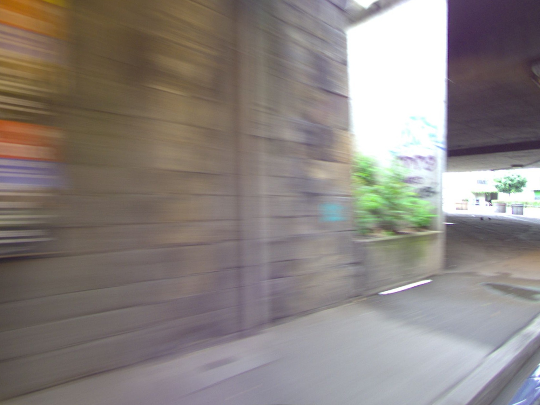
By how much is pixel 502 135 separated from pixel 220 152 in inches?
659

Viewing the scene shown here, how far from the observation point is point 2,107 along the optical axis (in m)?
2.19

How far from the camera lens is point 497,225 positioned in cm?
1738

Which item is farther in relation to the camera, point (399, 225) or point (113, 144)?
point (399, 225)

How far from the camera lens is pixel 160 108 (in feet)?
9.47

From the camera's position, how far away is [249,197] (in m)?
3.40

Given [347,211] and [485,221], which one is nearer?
[347,211]

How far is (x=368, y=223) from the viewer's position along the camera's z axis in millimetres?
4940

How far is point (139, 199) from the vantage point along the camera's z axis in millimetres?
2749

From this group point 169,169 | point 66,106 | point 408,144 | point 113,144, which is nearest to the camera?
point 66,106

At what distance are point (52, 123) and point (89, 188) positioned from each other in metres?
0.49

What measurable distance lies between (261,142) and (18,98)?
2.04 metres

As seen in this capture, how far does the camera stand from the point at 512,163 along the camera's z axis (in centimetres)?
2605

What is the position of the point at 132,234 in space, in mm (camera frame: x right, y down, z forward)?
(-1093, 244, 2710)

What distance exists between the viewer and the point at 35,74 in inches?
90.4

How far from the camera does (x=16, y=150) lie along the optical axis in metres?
2.25

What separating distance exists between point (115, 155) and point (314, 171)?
2234 millimetres

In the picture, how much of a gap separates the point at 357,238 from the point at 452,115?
10.1 meters

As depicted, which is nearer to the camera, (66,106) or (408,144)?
(66,106)

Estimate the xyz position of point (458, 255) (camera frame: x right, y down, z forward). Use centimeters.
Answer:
(463, 126, 809)

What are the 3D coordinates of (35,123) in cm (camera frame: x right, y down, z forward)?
(-158, -51, 230)

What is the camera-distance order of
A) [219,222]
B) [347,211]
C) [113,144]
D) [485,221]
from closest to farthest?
[113,144] < [219,222] < [347,211] < [485,221]

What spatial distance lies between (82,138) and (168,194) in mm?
748
